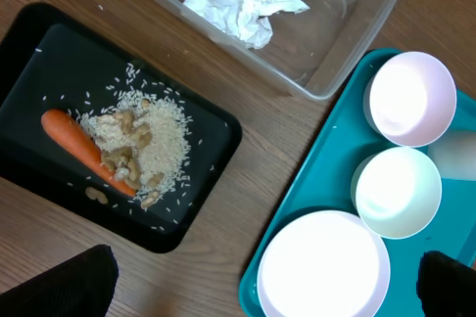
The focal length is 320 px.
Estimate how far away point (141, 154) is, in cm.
38.4
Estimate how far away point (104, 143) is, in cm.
37.6
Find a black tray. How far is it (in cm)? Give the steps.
Pixel: (55, 61)
Edges: (53, 201), (139, 60)
Span in the image = √((139 − 53)² + (201 − 60)²) = 165 px
Actual span ≈ 19.9 cm
Depth = focal length × actual span / span in the image = 320 × 19.9 / 165 = 38.6 cm
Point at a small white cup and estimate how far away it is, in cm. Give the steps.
Pixel: (397, 179)
Edges: (359, 212), (438, 172)
Span in the image = √((438 − 359)² + (212 − 172)²) = 89 px
Actual span ≈ 11.4 cm
Depth = focal length × actual span / span in the image = 320 × 11.4 / 89 = 41.0 cm
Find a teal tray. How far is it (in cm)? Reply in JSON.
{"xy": [455, 234], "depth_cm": 47.8}
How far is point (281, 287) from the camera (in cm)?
43.8
